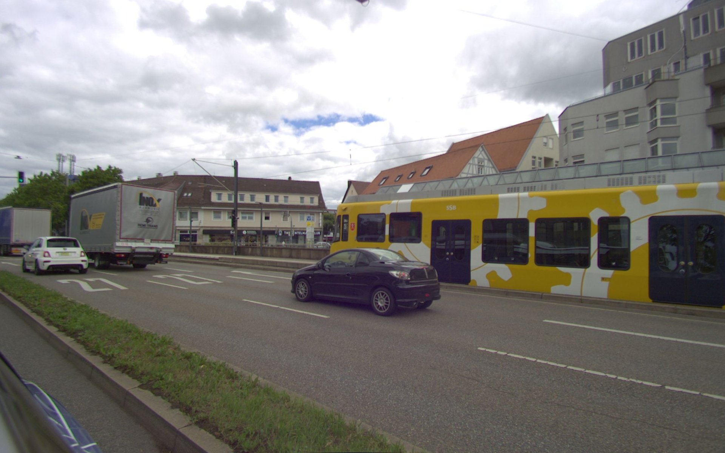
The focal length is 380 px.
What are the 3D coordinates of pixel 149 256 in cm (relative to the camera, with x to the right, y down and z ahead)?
(-949, 139, 1725)

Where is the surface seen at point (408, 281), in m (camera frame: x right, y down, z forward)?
(0.96, 1.02, 7.07)

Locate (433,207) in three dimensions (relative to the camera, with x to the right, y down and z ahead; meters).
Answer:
(2.86, -0.67, 14.08)

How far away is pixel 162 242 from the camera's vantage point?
1682 cm

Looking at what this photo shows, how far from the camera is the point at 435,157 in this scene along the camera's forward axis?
45.7 meters

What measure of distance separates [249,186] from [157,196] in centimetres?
5052

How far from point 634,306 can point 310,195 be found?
58890 mm

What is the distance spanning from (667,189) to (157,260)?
18787mm

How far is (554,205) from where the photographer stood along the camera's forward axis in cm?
1154

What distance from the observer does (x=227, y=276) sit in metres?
15.9

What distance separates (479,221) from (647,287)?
4.89 metres

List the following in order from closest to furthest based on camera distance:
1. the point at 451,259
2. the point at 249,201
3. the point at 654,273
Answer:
the point at 654,273
the point at 451,259
the point at 249,201

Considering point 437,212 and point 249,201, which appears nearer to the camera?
point 437,212

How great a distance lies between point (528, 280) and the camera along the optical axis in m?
11.9

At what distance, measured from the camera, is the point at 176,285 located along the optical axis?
39.9 feet

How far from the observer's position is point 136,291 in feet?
34.4

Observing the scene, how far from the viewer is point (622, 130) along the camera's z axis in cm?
3048

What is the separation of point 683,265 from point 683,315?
5.22ft

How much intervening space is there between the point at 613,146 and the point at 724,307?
26.4 meters

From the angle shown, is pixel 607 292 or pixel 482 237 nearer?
pixel 607 292

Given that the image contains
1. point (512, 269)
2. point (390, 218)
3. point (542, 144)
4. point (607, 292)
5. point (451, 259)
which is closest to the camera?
point (607, 292)

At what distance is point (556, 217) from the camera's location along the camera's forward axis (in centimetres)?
1149
